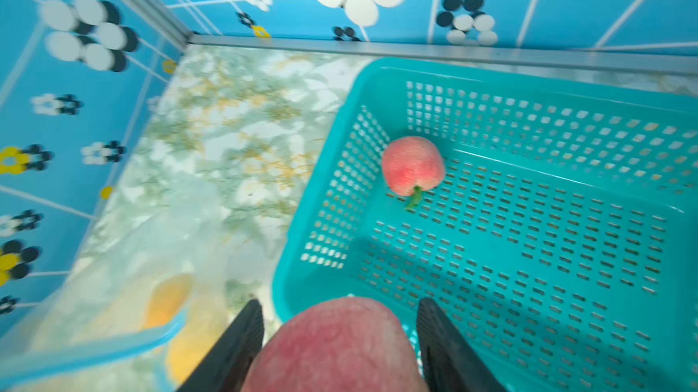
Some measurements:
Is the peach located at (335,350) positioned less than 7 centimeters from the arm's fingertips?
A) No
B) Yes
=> B
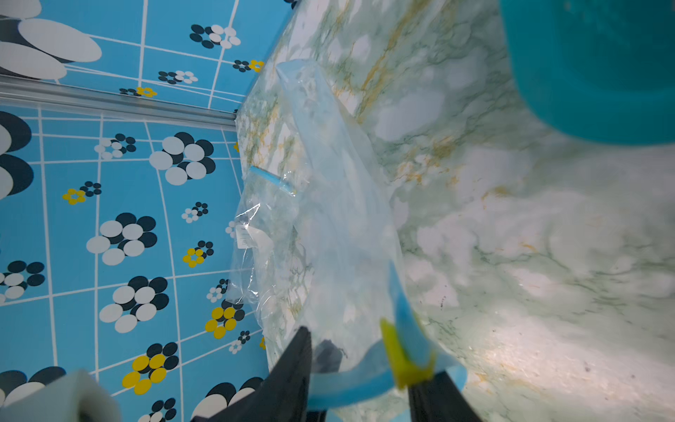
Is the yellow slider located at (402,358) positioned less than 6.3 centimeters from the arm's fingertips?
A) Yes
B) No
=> A
